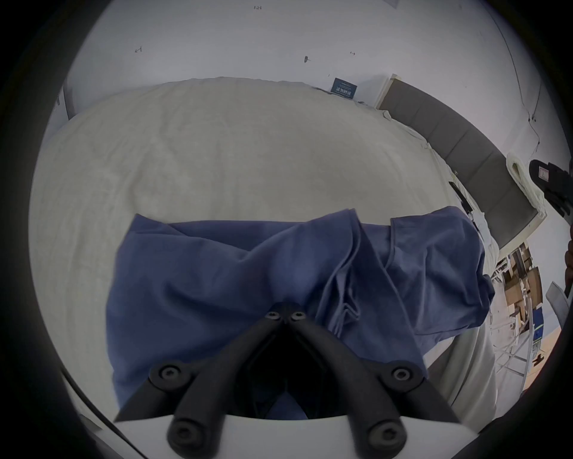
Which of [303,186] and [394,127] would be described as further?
[394,127]

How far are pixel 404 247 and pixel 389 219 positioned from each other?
0.195 ft

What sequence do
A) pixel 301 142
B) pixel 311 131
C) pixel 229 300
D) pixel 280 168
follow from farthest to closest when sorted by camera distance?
pixel 311 131, pixel 301 142, pixel 280 168, pixel 229 300

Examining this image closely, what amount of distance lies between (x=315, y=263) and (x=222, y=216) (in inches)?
3.64

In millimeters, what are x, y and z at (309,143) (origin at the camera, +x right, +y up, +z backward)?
(38, 149, -264)

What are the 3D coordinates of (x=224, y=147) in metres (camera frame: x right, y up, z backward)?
(-0.085, 0.114, -0.205)

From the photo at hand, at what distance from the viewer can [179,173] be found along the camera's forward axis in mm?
163

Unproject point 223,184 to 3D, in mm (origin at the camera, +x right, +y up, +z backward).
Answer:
(-68, 49, -170)

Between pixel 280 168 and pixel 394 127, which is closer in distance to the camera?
pixel 280 168

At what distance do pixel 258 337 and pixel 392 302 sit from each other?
123 millimetres

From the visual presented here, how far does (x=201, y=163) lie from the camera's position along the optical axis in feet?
0.59

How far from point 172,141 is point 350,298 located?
297mm

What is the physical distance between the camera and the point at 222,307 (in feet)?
0.34

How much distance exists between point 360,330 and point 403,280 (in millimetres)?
71

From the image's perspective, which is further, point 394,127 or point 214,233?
point 394,127

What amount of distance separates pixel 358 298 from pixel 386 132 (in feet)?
2.05

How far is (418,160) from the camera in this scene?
42.6 centimetres

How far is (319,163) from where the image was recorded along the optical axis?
0.776 ft

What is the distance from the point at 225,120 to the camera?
0.824 ft

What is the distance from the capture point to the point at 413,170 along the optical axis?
1.156 feet

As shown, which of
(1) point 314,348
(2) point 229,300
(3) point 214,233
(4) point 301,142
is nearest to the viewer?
(1) point 314,348

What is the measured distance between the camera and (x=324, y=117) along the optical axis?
1.226 feet

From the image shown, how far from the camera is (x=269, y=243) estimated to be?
4.76 inches
